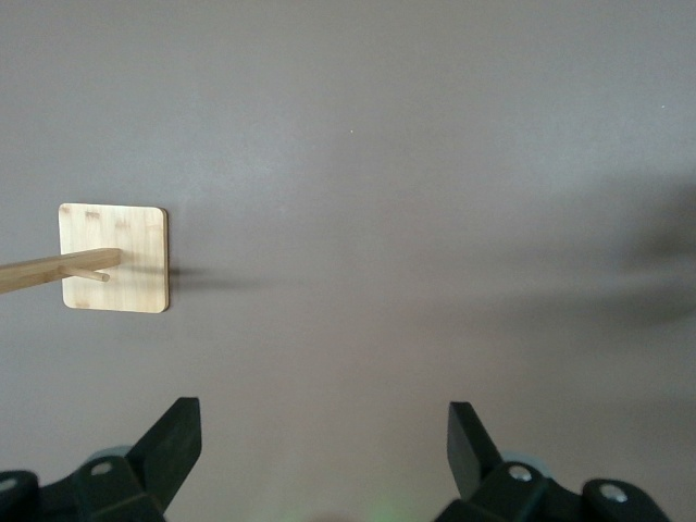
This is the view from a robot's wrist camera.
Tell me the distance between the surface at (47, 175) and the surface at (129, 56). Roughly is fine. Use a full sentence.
The straight-line distance between the surface at (47, 175) and the surface at (129, 56) is 0.22m.
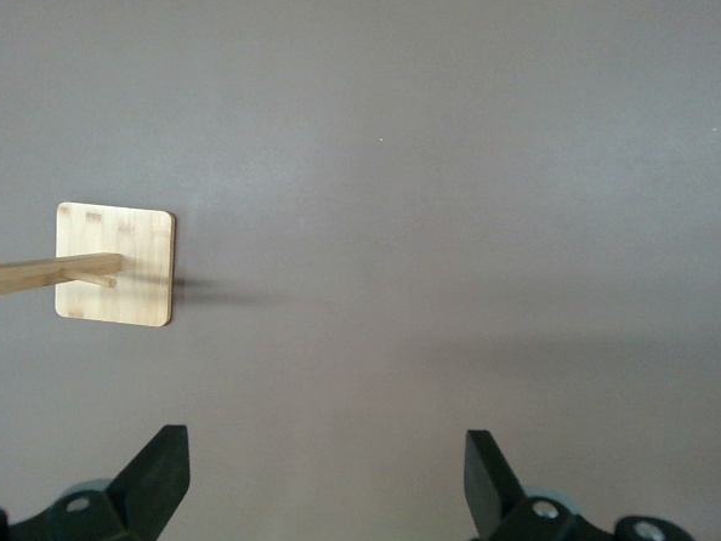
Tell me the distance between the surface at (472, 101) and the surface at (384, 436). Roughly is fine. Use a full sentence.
The straight-line distance between the surface at (472, 101) and the surface at (384, 436) is 0.47m.
